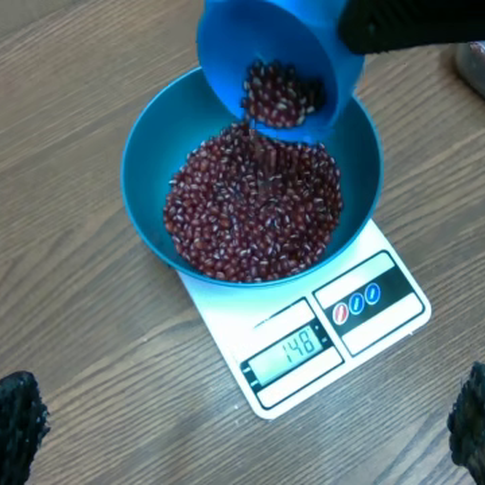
Q1. What's the left/right, up/down, in/out move that gets the jaws onto the blue bowl located at 183,116 in inches? Reply in plain English.
A1. To get to the blue bowl located at 183,116: 2.1 in to the left, 0.5 in up and 10.3 in forward.

Q2. how far ahead along the gripper direction is the blue scoop located at 283,31
I need it in inches. Tell me briefly.
A2. 6.6 in or so.

Q3. Tell me which way, left or right, the TCP should go for the blue scoop located at 283,31. Tell me briefly.
A3. Easy: right.

Q4. how much do we shift the wrist sideways to center the fingers on the white scale located at 298,330
I need it in inches. Tell me briefly.
A4. Just about 1.2 in to the right.

Q5. gripper cam: up or down to line up with the blue scoop located at 283,31? Answer in a sentence.
A5. Head up to aim at the blue scoop located at 283,31.

